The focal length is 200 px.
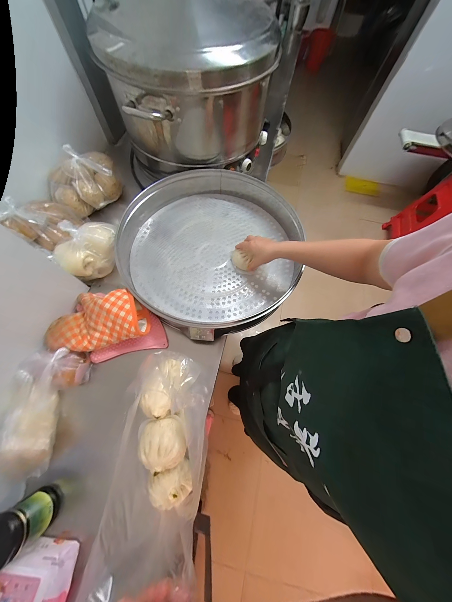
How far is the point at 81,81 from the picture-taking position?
25.66 inches

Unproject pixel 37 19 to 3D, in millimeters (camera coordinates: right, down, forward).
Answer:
(-510, -762, 533)

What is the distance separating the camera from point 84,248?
0.53 m

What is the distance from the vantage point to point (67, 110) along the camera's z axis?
70.2 cm

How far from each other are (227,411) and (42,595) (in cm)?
92.9

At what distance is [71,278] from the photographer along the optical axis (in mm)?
519

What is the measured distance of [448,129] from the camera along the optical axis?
1.28 meters

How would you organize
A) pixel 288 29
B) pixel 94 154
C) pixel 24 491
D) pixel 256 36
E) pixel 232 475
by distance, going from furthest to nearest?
1. pixel 288 29
2. pixel 232 475
3. pixel 94 154
4. pixel 256 36
5. pixel 24 491

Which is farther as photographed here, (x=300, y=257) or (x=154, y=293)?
(x=154, y=293)

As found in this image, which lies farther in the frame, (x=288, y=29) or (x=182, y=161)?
(x=288, y=29)

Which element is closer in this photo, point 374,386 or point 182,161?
point 374,386

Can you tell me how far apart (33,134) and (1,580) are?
3.879 ft

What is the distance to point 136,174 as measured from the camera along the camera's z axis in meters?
0.74

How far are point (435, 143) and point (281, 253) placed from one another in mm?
1660

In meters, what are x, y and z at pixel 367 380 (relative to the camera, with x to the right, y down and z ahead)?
(0.130, 0.073, 0.181)

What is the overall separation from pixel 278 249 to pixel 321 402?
14.13 inches

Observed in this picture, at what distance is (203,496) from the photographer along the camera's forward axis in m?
1.01

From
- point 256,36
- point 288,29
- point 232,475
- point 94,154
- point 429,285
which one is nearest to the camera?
point 429,285

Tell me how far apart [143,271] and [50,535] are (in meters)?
0.58

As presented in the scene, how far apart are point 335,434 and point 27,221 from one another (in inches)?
29.69

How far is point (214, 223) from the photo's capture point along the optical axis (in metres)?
0.68

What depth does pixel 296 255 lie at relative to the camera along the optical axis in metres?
0.47

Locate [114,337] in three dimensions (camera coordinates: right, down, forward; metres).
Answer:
(-0.261, 0.086, 0.464)
